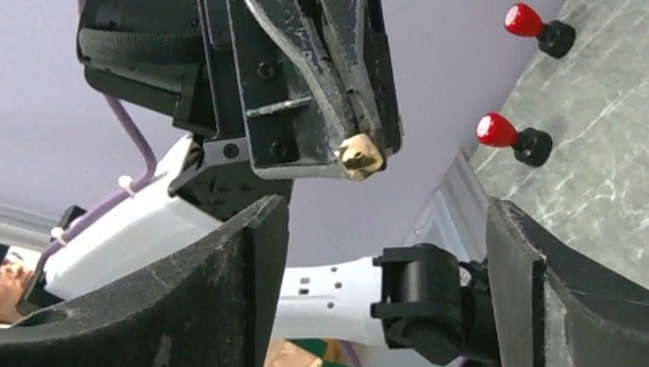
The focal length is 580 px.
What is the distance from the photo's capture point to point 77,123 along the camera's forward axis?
2.450 ft

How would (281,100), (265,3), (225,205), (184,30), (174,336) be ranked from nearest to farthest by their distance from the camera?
(174,336)
(265,3)
(281,100)
(184,30)
(225,205)

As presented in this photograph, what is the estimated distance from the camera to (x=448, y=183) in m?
0.785

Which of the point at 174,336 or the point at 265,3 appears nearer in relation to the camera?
the point at 174,336

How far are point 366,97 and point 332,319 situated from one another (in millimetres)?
357

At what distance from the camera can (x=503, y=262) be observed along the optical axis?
0.373 feet

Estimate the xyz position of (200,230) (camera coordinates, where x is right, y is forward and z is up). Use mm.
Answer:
(-78, 396, -30)

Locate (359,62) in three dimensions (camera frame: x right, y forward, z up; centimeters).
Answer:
(1.1, 17.5, 3.7)

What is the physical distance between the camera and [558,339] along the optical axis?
75mm

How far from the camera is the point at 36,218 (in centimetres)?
81.4

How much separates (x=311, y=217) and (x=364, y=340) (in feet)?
1.121

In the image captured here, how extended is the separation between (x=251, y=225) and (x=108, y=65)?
209mm

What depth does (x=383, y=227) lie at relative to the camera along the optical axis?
84.4 centimetres

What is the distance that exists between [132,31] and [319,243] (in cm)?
59.5

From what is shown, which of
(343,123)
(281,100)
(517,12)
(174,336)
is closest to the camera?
(174,336)

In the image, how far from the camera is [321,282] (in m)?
0.505

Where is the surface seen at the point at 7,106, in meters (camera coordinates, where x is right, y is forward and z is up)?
(-0.367, 0.734, 0.092)

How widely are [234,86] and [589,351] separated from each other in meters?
0.197

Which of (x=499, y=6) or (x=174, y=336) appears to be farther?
(x=499, y=6)

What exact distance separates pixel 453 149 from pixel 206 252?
696mm

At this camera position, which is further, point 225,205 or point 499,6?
point 499,6

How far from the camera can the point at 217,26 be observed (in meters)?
0.225

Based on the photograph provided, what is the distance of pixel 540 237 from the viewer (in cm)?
10.9
